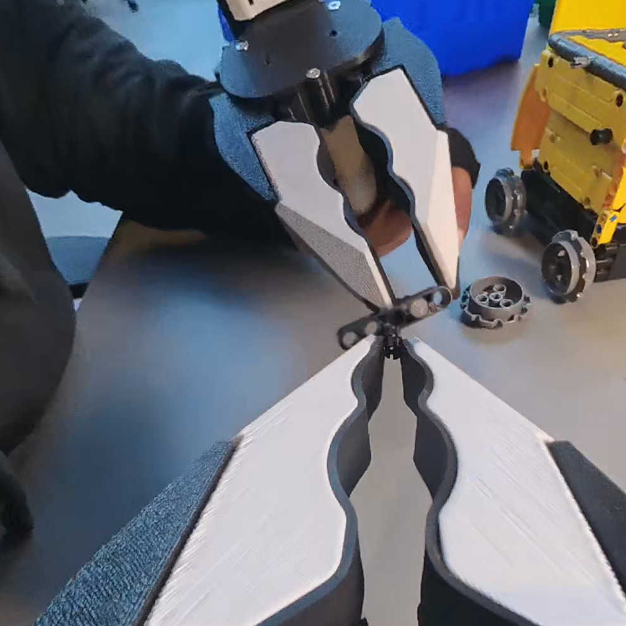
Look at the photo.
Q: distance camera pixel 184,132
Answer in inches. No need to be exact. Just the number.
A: 15
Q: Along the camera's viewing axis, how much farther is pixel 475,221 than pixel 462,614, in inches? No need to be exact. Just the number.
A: 12
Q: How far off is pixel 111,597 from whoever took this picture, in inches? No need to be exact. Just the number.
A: 3
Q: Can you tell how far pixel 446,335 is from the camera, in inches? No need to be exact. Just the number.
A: 11
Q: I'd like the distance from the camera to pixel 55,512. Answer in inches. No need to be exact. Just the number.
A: 9
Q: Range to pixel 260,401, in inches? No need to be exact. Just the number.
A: 10
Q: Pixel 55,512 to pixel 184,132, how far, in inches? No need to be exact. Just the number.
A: 10
